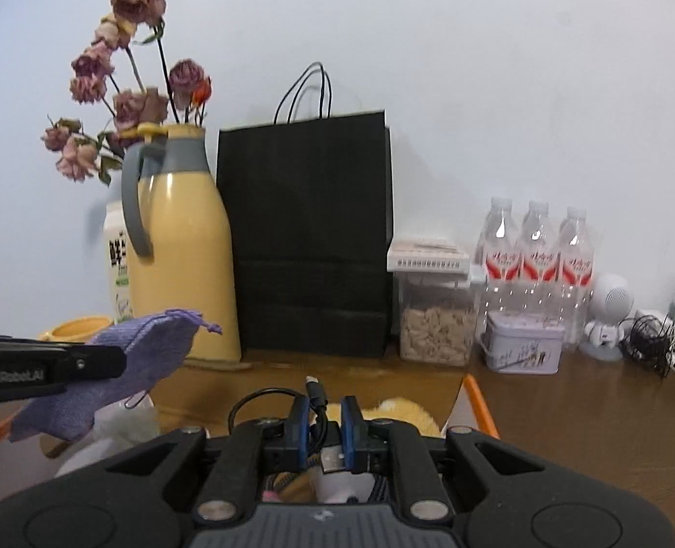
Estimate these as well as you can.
* **nearer of the surface at (147, 255) and the surface at (610, 189):** the surface at (147, 255)
* **nearer of the surface at (360, 42) and the surface at (84, 145):** the surface at (84, 145)
* **nearer of the surface at (417, 521) and the surface at (230, 162):** the surface at (417, 521)
* **estimated 3D distance, the surface at (360, 42) to the surface at (610, 189):** 47.7 cm
* **true distance the surface at (230, 162) to the surface at (84, 145):** 24.2 cm
* **est. distance the surface at (417, 521) to the surface at (299, 197):** 46.1 cm
